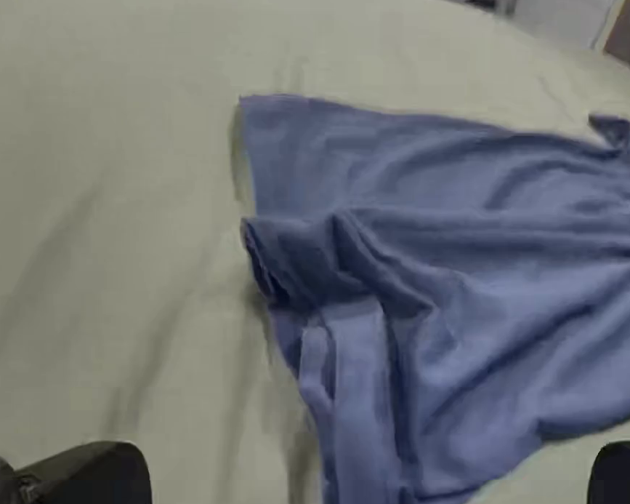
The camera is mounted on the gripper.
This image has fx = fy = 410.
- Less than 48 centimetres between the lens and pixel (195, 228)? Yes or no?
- Yes.
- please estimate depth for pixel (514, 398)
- 17.6 centimetres.
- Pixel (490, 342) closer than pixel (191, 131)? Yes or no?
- Yes.
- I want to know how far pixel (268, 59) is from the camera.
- 40.8 centimetres.
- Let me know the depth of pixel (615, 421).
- 17.1 centimetres.
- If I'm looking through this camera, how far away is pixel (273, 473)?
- 14.7 centimetres.
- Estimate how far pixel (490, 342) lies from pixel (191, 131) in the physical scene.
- 24.7 centimetres.
